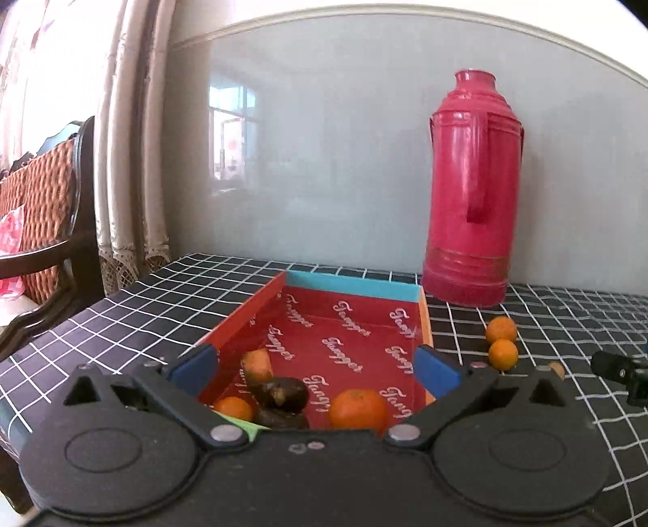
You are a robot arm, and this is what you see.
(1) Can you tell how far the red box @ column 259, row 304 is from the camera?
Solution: The distance between the lens and the red box @ column 259, row 304 is 12.0 inches.
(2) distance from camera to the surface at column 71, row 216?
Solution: The surface at column 71, row 216 lies at roughly 22.9 inches from the camera.
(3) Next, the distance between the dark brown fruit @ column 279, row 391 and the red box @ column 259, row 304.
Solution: The straight-line distance between the dark brown fruit @ column 279, row 391 and the red box @ column 259, row 304 is 4.9 inches.
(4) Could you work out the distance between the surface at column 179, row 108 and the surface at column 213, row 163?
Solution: In the real scene, the surface at column 179, row 108 and the surface at column 213, row 163 are separated by 7.4 inches, point to point.
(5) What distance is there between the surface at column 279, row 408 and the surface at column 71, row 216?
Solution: Going straight from the surface at column 279, row 408 to the surface at column 71, row 216 covers 30.0 inches.
